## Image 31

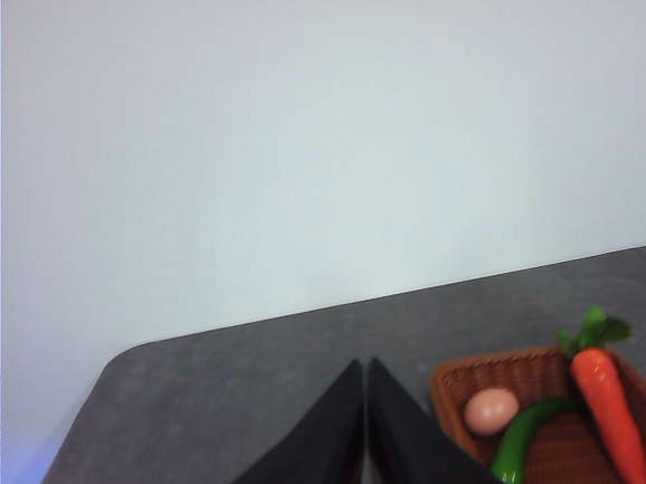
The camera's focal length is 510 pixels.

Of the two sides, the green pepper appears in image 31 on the right.
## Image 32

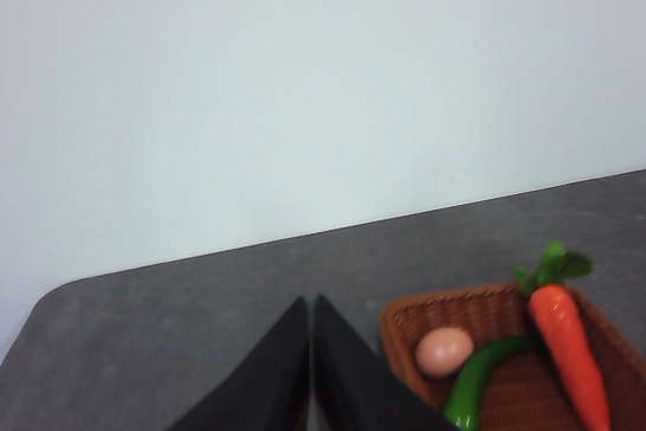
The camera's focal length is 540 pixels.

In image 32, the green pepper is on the right.
